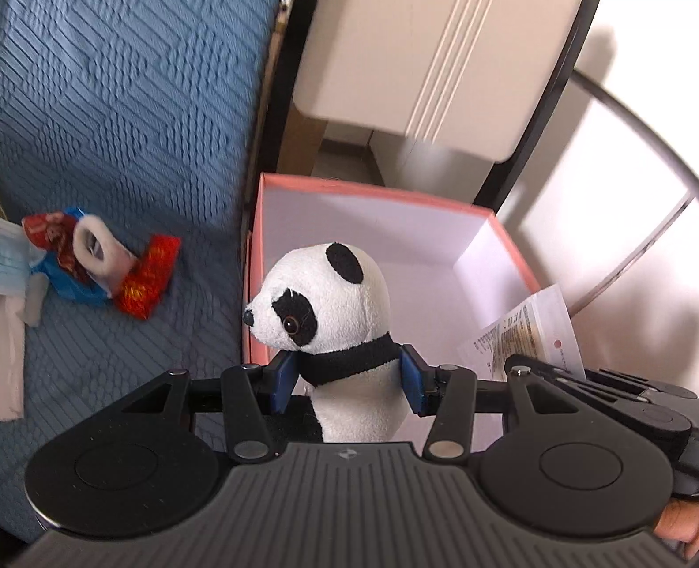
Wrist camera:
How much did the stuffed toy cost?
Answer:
The photo can't show what the stuffed toy cost.
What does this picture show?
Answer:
A black gripper holds a black and white toy panda in front of a white box with a pink rim, beside a textured blue cover with a few small items on it.
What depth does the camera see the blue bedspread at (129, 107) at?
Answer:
The camera sees the blue bedspread at (129, 107) at a depth of 24.5 cm.
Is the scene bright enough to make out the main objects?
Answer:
Yes, the scene is well lit and the main objects are easy to make out.
